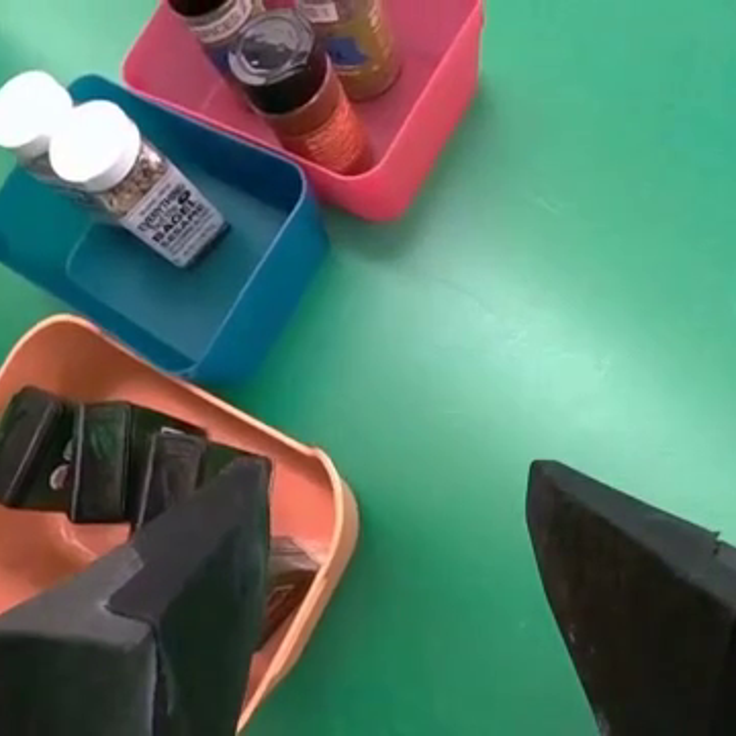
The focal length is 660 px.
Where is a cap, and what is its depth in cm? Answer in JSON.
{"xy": [279, 52], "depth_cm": 31.2}
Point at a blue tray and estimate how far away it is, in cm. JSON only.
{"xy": [197, 317], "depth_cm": 41.2}
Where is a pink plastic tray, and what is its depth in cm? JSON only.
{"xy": [409, 144], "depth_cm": 34.4}
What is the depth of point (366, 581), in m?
0.347
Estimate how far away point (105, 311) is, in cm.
42.8
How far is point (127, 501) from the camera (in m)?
0.307
